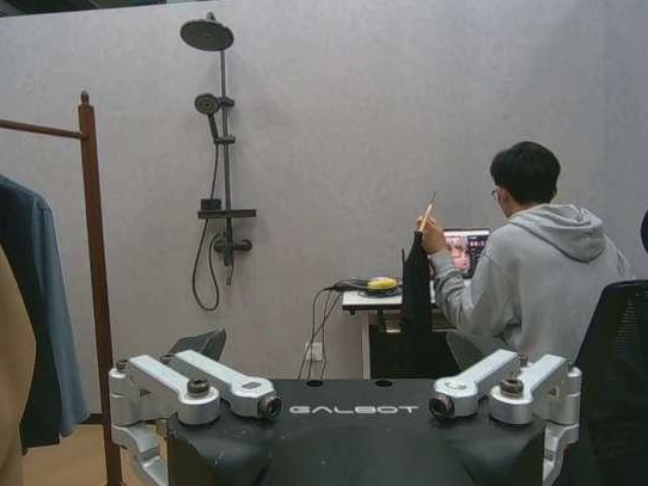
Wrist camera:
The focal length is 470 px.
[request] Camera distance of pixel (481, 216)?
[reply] approximately 228.5 centimeters
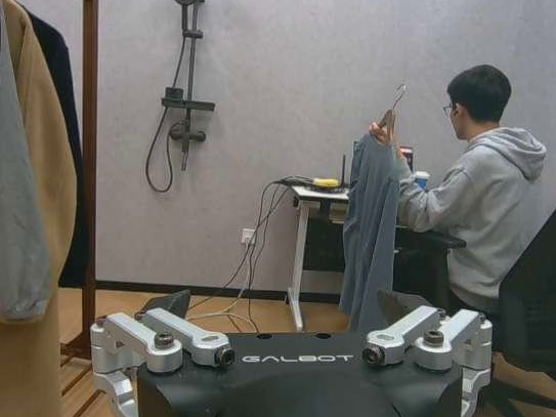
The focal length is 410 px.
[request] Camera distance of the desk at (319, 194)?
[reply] approximately 190.3 centimeters
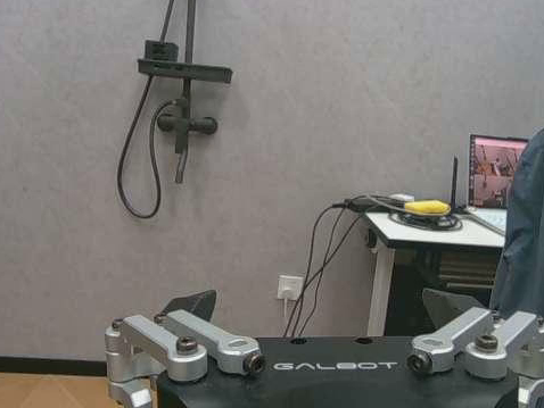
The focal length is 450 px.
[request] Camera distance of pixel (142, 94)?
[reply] approximately 148.9 centimeters
